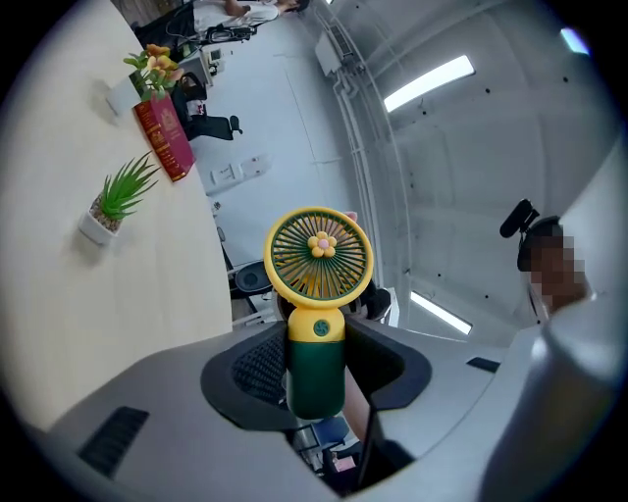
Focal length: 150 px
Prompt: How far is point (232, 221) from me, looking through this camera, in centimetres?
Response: 226.7 centimetres.

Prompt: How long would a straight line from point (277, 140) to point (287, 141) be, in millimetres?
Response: Estimated: 172 millimetres.

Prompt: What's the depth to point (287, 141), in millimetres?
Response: I'd estimate 2248 millimetres.

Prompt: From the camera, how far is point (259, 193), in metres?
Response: 2.320 metres or so.

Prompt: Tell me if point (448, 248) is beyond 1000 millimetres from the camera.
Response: yep

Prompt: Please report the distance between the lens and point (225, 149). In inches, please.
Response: I'd estimate 75.5 inches.

